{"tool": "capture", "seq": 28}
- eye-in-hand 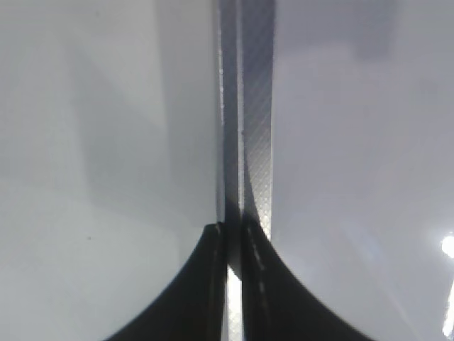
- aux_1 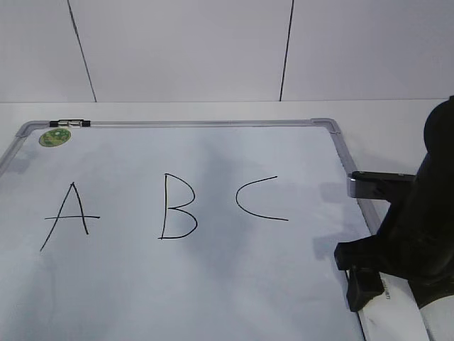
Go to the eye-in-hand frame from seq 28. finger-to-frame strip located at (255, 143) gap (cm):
4.0
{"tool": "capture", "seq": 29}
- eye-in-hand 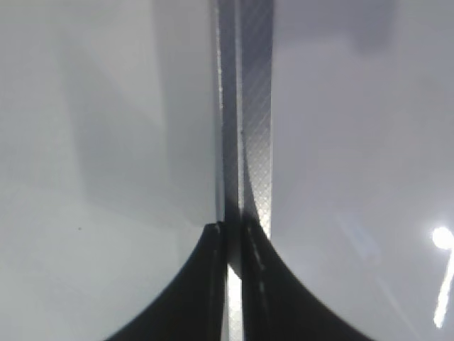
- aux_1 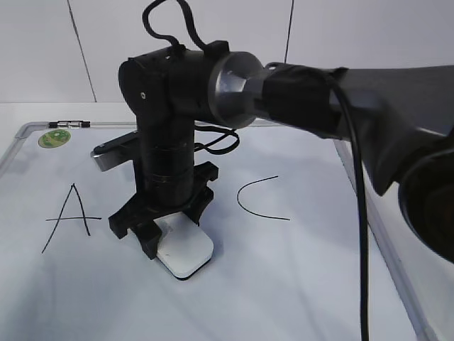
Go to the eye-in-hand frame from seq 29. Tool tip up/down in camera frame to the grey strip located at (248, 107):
up
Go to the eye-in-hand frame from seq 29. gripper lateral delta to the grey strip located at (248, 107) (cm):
right by 0.4
